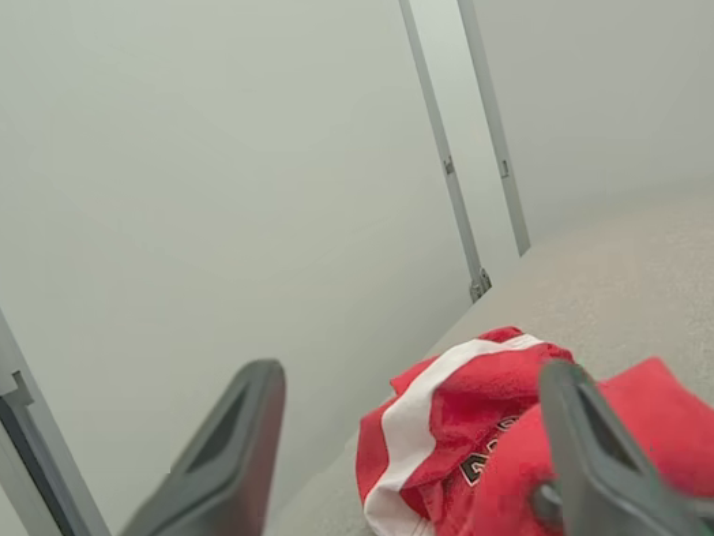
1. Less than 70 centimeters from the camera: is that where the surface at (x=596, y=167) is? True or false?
false
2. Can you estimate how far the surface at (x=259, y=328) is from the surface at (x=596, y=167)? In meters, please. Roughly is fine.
0.73
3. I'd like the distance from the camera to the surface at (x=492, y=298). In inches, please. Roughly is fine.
34
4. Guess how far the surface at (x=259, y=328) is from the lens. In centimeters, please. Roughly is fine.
93
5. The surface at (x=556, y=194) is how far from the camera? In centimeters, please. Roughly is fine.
132
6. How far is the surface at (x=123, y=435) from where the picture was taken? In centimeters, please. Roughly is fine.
73
